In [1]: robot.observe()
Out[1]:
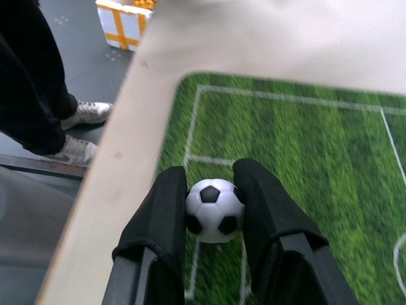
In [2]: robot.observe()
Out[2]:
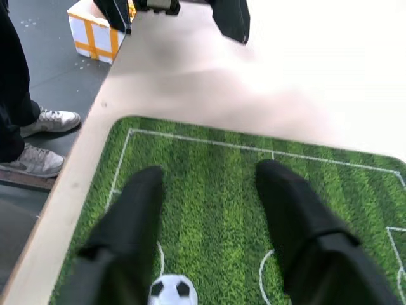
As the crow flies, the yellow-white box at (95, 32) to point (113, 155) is 92.0 cm.
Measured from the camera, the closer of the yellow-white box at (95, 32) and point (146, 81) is point (146, 81).
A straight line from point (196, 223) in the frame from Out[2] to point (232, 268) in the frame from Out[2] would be 3.1 cm long.
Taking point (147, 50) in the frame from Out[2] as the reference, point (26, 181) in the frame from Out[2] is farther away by 48.9 cm.
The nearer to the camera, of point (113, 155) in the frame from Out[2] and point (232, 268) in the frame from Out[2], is point (232, 268) in the frame from Out[2].
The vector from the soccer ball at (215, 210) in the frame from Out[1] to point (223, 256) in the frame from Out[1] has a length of 3.4 cm.
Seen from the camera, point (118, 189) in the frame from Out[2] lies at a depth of 14.6 cm.
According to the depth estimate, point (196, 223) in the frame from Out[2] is 14.7 cm from the camera.
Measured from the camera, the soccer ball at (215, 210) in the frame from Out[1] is 7.7 cm away.
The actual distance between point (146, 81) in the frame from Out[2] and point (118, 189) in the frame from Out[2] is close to 10.1 cm.
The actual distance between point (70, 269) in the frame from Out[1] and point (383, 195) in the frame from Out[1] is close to 14.5 cm.
